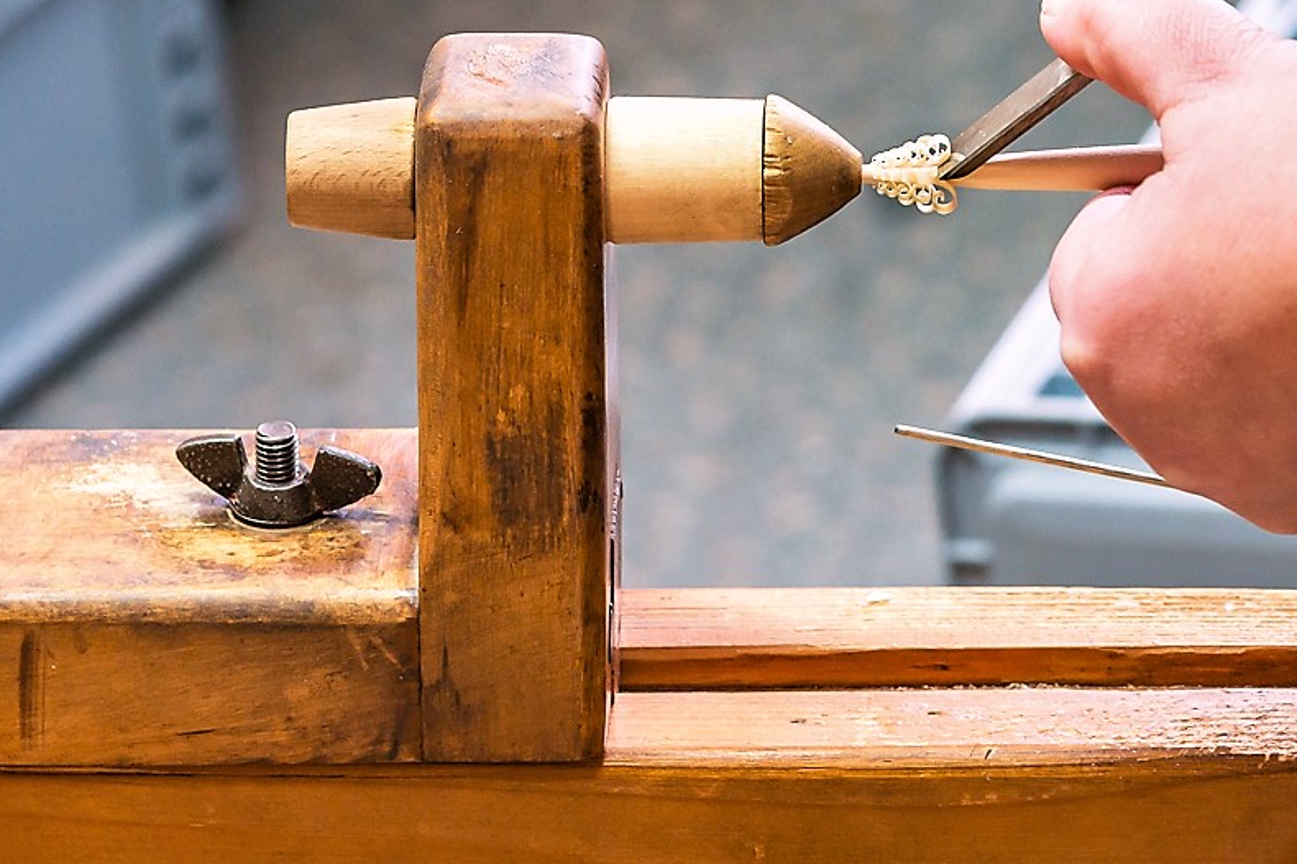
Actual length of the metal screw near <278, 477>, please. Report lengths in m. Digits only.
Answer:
0.052
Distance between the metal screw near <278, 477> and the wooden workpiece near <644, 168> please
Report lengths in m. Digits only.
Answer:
0.132
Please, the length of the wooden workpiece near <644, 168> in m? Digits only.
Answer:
0.140
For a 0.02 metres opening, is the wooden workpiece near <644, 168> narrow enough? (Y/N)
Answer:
N.
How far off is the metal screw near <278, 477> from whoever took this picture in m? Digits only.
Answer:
1.019
